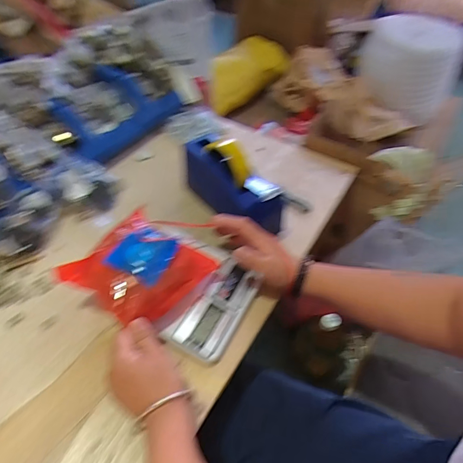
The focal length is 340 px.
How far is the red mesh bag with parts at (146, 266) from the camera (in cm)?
45.0
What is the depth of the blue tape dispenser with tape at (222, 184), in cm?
57.9
